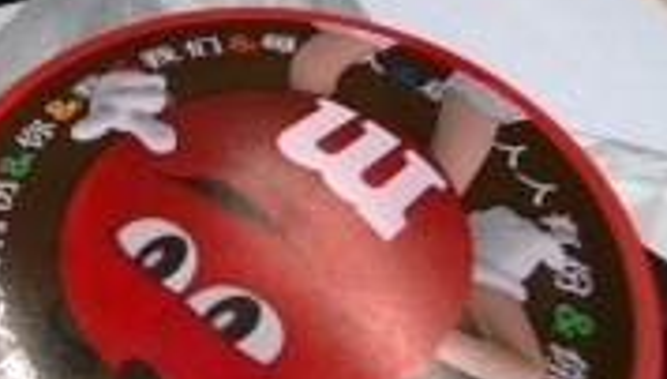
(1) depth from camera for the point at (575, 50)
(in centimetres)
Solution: 41.7 cm
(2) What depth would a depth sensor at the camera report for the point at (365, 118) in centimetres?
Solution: 8.8 cm
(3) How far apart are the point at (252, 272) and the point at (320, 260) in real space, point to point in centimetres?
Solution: 0.6 cm
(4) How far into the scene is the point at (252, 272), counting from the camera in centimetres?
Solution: 7.4 cm
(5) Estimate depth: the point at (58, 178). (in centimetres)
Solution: 7.6 cm
